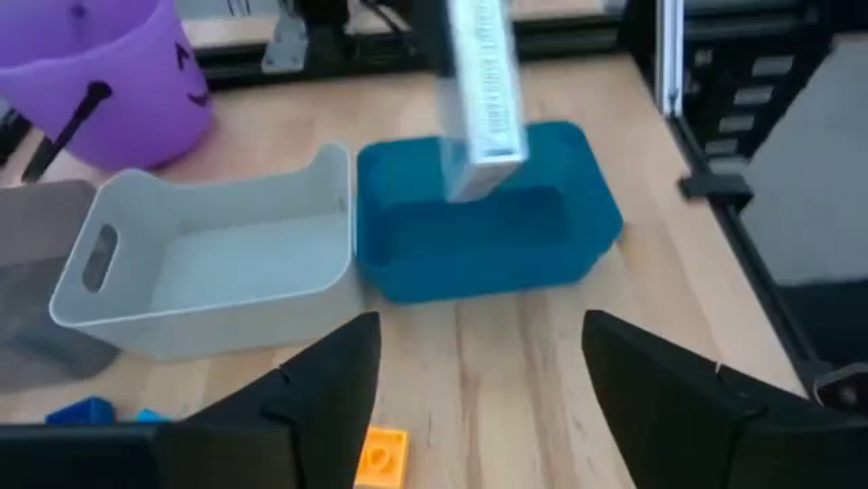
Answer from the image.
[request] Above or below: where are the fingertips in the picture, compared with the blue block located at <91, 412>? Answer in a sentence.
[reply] In the picture, the fingertips are above the blue block located at <91, 412>.
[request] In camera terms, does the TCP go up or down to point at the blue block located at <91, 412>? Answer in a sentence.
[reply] In the gripper's camera frame, the direction toward the blue block located at <91, 412> is down.
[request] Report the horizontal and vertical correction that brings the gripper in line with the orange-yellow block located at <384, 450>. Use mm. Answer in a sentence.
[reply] Before approaching the orange-yellow block located at <384, 450>, the arm must first move 44 mm to the left and 155 mm down.
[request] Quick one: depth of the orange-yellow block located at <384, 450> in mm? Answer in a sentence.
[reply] From where the picture was taken, the orange-yellow block located at <384, 450> is about 272 mm away.
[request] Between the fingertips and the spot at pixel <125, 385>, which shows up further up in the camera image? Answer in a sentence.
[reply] In the camera image, the fingertips appear further up.
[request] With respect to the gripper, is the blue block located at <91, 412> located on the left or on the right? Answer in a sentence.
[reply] The side of the gripper that the blue block located at <91, 412> is on is the left.
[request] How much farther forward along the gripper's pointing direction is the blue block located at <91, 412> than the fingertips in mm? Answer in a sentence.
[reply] In the pointing direction, the distance still to close between the jaws and the blue block located at <91, 412> is 143 mm.
